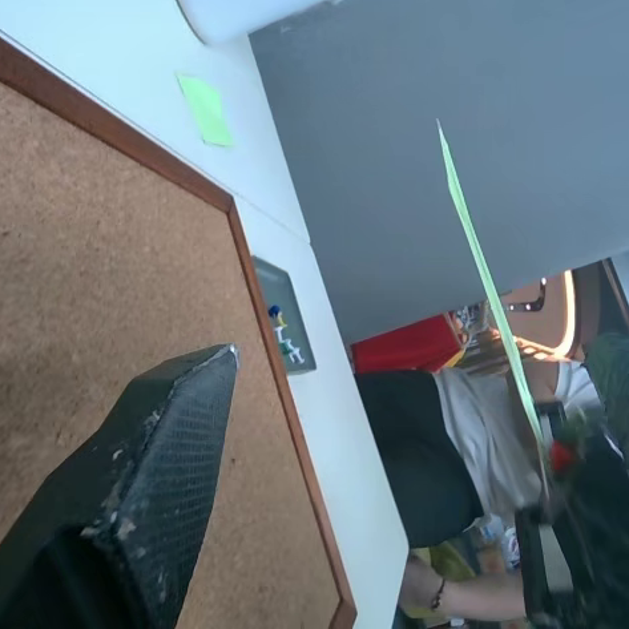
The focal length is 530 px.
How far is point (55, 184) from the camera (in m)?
0.196
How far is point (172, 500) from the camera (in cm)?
7.0
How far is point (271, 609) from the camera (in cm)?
25.0
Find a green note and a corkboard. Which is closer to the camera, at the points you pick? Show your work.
Green note: at (204, 97), depth ≈ 48.3 cm
Corkboard: at (91, 270), depth ≈ 19.9 cm
Comparison: 19.9 < 48.3
Closer to the camera: corkboard
